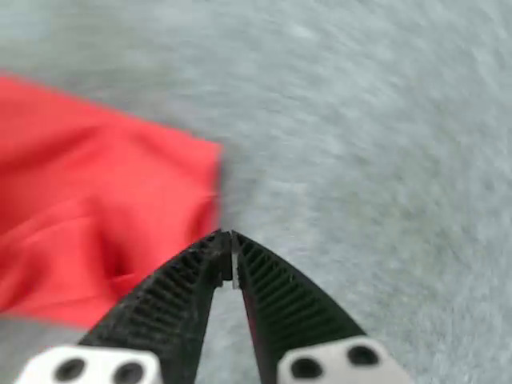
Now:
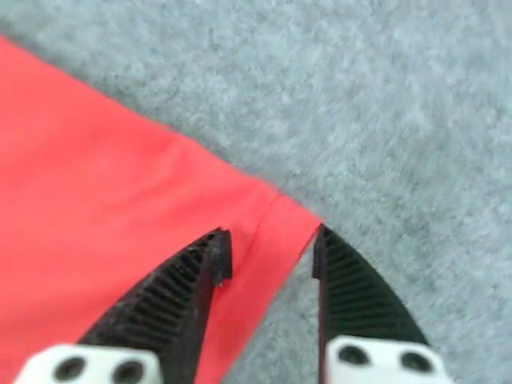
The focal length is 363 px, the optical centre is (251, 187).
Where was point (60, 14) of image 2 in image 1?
[24, 38]
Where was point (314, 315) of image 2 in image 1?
[277, 202]
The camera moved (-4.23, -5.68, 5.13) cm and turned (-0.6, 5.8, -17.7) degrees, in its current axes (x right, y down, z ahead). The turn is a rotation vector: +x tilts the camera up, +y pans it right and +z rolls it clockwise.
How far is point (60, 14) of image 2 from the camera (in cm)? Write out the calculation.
Same point in image 1: (24, 38)
Lens distortion: small
Without the rotation = (24, 38) rotated by (0.6, -5.8, 17.7) degrees = (31, -49)
Parallax in y = -49 - 14 = -63 px
Pixels from centre = -49 - 187 = -236 px
Depth = (focal length * move down - pixels from centre * move ahead) / parallax = (363 * (-5.68) - (-236) * 5.13) / (-63) = (-2061.84 - (-1210.68)) / (-63) = -851.16 / (-63) = 13.5 cm
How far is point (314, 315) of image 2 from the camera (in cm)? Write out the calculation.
Same point in image 1: (277, 202)
Lens distortion: small
Without the rotation = (277, 202) rotated by (0.6, -5.8, 17.7) degrees = (236, 200)
Parallax in y = 200 - 315 = -115 px
Pixels from centre = 200 - 187 = 13 px
Depth = (focal length * move down - pixels from centre * move ahead) / parallax = (363 * (-5.68) - 13 * 5.13) / (-115) = (-2061.84 - 66.69) / (-115) = -2128.53 / (-115) = 18.5 cm
